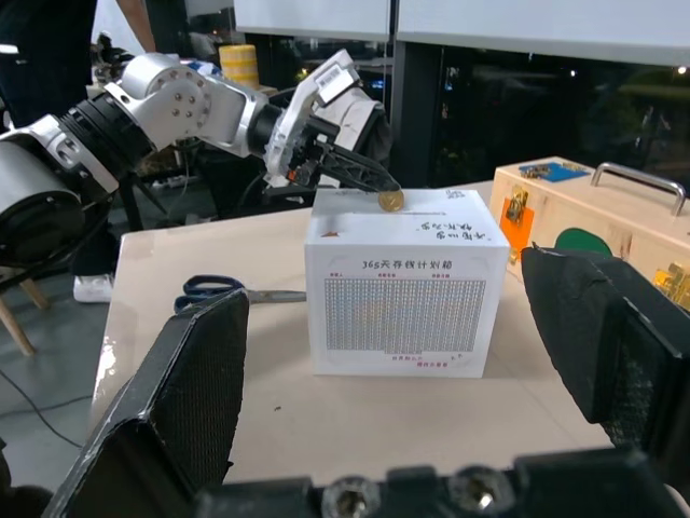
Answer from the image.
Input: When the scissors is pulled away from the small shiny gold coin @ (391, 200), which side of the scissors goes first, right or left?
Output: left
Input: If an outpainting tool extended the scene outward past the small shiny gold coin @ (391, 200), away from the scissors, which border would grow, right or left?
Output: right
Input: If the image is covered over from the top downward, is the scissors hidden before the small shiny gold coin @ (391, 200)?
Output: no
